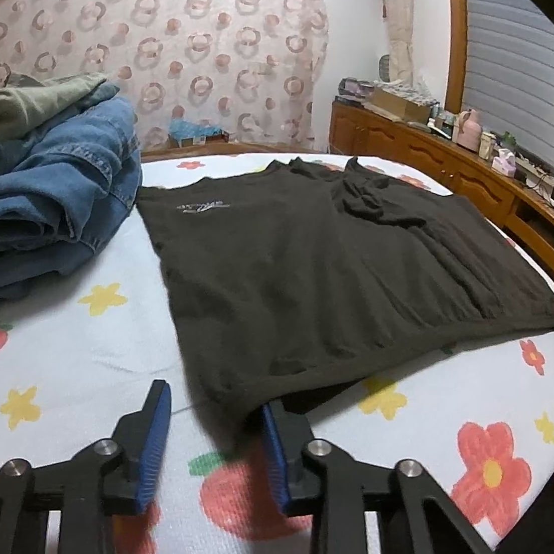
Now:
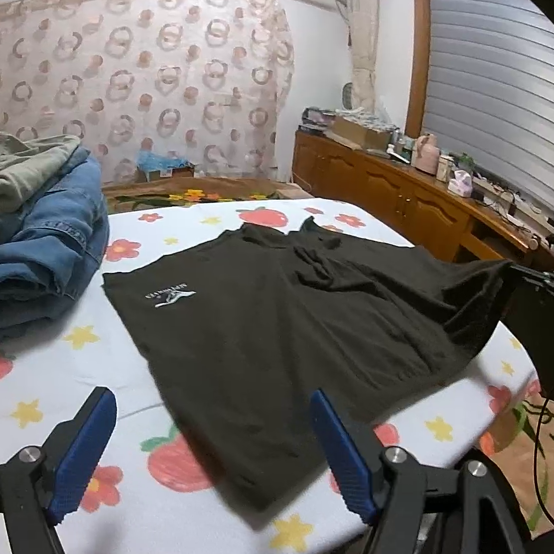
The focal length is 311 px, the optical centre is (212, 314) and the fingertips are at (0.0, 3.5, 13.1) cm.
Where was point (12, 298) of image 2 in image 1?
[12, 249]
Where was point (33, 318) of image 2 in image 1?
[38, 273]
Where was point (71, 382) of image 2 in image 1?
[85, 362]
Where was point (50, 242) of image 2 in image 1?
[63, 169]
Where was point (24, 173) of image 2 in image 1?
[34, 92]
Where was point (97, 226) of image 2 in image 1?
[127, 166]
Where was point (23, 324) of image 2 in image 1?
[24, 283]
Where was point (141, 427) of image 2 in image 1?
[189, 434]
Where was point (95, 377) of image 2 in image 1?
[120, 355]
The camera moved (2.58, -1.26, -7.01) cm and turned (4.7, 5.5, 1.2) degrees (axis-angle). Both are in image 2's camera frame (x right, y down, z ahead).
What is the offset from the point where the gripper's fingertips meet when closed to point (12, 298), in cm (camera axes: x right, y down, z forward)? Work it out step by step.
Match in image 1: (12, 249)
Lens distortion: too large to triangulate
Estimated depth ≈ 22.6 cm
Right of the camera ≈ -17.1 cm
Down from the camera ≈ -1.3 cm
From the fingertips = (right, down, depth) − fingertips = (-17.1, -1.3, 22.6) − (0.0, 3.5, 13.1) = (-17.1, -4.8, 9.5) cm
Would closing now pinch that exact spot? no
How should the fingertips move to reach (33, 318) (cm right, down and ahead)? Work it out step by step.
Match in image 1: (38, 273)
Lens distortion: too large to triangulate
Estimated depth ≈ 23.0 cm
Right of the camera ≈ -15.0 cm
Down from the camera ≈ 0.3 cm
From the fingertips = (right, down, depth) − fingertips = (-15.0, 0.3, 23.0) − (0.0, 3.5, 13.1) = (-15.0, -3.2, 9.9) cm
Would closing now pinch that exact spot? no
